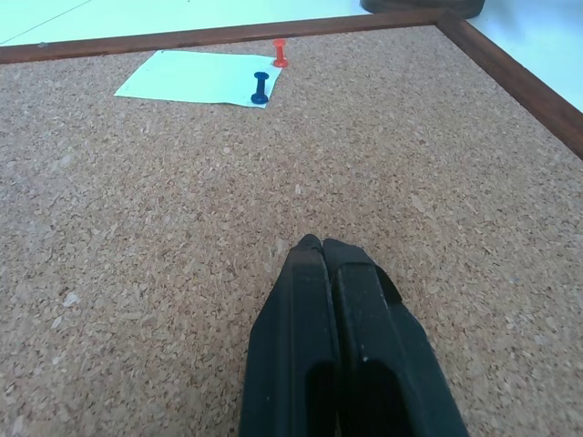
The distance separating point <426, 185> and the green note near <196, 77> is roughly 12.7 cm.
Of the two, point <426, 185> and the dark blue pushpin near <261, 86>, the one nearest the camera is point <426, 185>.
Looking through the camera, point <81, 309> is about 9.9 cm away.
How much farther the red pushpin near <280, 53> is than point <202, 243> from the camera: 7.6 cm.
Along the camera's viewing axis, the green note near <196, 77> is 18.3 cm out.
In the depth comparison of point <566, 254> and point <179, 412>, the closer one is point <179, 412>.
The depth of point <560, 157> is 13.4 cm.
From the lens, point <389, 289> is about 7.6 cm away.
